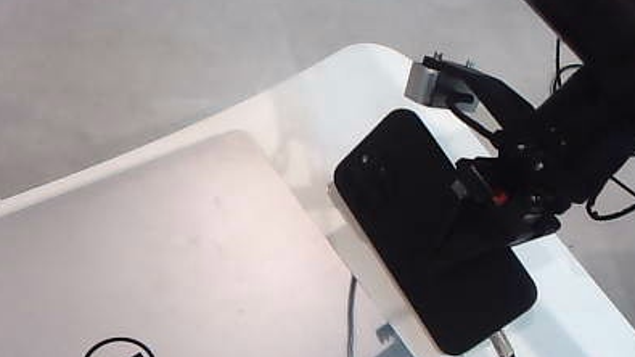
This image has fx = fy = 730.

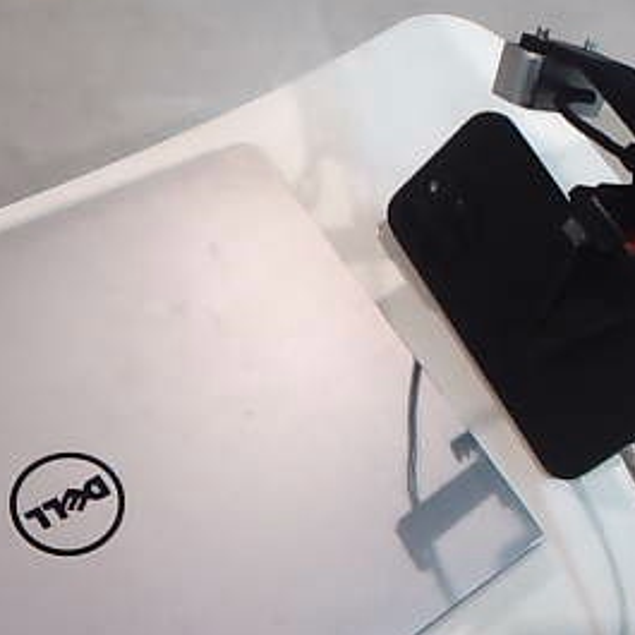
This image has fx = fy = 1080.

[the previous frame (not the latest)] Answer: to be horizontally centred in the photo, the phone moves left.
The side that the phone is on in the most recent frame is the right.
